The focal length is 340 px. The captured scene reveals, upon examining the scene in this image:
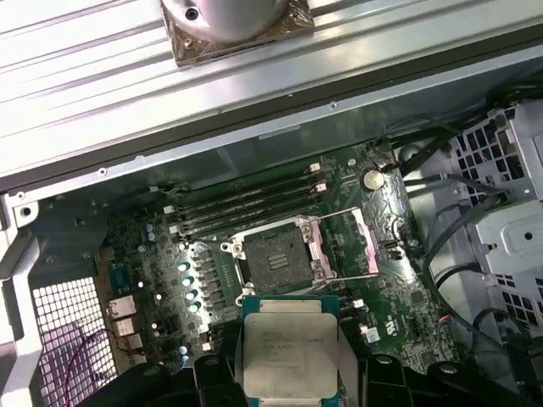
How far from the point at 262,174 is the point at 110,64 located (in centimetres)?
21.9

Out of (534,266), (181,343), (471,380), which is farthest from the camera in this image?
(181,343)

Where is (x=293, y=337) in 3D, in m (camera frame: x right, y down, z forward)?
(0.011, 0.059, 0.154)

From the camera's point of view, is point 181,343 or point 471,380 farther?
point 181,343

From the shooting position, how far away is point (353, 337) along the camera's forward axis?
0.448 ft

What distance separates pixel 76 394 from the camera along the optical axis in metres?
0.236

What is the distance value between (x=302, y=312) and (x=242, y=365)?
0.117 ft

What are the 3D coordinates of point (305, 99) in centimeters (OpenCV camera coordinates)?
(2.0, -6.2, 19.3)

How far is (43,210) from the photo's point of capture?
0.202 m

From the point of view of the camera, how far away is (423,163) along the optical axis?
35.6cm

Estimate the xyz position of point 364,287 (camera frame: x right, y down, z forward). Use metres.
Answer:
(0.093, 0.079, 0.331)

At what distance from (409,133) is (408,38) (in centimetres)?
11.0

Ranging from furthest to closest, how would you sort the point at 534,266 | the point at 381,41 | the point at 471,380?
the point at 381,41, the point at 534,266, the point at 471,380

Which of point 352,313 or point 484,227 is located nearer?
point 484,227

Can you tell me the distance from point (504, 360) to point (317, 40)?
37.9cm

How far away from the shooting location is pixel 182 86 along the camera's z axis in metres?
0.376

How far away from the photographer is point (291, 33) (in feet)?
1.213

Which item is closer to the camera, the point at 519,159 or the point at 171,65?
the point at 519,159

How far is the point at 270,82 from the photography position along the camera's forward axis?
0.376 metres

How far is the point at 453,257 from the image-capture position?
1.128 feet

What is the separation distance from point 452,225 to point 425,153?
0.101 metres

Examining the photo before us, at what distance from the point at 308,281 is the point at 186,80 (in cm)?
25.6

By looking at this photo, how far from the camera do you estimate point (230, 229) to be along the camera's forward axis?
33.7cm
